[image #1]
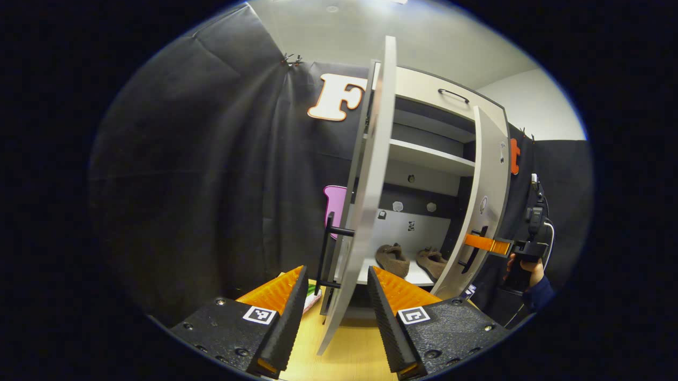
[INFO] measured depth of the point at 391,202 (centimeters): 68.2
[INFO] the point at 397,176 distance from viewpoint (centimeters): 67.9
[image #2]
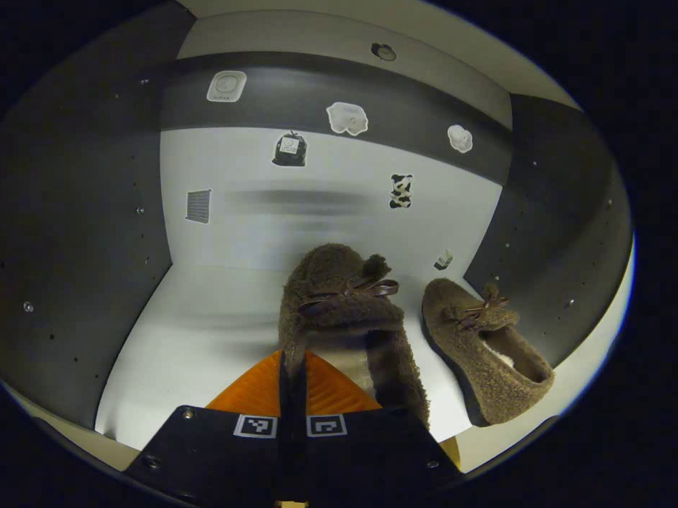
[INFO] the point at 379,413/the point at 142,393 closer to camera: point at 379,413
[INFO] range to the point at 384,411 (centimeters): 6.7
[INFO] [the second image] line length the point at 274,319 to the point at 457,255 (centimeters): 31.5
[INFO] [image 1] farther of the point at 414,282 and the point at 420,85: point at 414,282
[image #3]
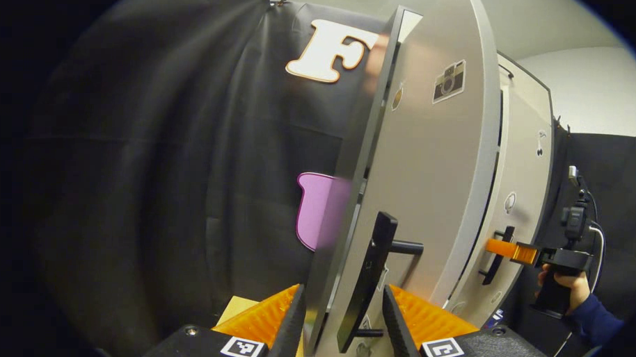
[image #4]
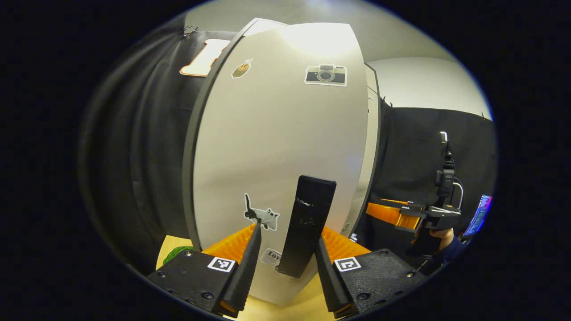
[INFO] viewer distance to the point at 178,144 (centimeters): 43.9
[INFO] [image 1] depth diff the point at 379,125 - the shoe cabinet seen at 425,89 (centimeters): -22.9
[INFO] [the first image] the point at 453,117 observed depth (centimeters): 41.4
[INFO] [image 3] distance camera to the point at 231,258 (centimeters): 61.3
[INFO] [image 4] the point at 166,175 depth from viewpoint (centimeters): 42.2
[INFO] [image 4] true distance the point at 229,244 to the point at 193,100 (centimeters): 59.0
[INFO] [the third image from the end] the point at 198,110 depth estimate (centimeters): 16.1
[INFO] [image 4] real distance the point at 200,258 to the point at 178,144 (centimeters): 54.8
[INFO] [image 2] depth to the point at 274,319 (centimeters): 22.1
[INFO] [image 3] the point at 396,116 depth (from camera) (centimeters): 27.3
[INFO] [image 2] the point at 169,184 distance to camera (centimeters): 19.8
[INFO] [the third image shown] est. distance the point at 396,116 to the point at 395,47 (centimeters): 21.0
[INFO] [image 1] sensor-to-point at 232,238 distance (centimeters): 53.1
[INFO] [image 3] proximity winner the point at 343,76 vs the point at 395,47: point at 395,47
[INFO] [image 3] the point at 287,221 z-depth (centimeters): 65.4
